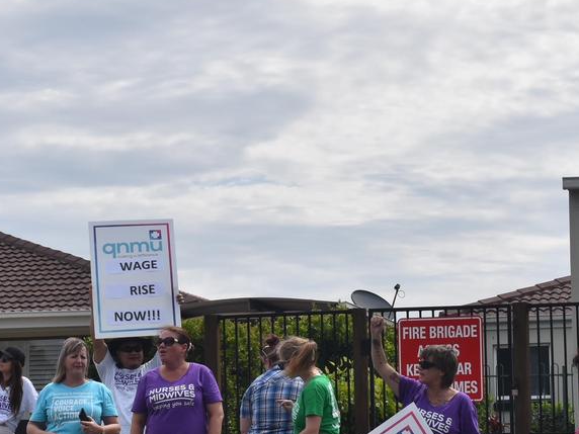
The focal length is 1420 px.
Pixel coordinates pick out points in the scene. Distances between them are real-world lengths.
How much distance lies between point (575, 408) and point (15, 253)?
1575 cm

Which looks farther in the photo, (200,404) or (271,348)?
(271,348)

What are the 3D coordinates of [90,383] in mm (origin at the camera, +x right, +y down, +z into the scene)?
(-1397, 1173, 9899)

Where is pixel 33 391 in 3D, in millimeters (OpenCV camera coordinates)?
(-2106, 1434, 11601)

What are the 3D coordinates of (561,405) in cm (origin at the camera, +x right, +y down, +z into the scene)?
(240, 166, 1255)

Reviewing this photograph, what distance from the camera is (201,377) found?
30.1 ft

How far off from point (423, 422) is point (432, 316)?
2.72m

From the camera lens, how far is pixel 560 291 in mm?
25976

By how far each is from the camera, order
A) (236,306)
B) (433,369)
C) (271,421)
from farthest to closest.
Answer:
1. (236,306)
2. (271,421)
3. (433,369)

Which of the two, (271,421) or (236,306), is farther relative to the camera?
(236,306)

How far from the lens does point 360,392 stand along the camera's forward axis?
11339mm

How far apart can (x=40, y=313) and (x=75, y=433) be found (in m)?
13.5

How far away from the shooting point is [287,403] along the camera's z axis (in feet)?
33.1

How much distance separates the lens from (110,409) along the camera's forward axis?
9875mm

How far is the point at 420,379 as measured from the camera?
929cm

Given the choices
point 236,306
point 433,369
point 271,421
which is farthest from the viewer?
point 236,306

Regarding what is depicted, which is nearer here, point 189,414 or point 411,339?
point 189,414

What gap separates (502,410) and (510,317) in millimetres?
814

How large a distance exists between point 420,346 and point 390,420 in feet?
8.63

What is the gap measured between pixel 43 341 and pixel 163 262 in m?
13.3

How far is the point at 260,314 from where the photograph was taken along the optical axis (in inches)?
455

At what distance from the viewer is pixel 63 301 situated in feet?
77.5

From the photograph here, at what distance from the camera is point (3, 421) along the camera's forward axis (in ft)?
37.5
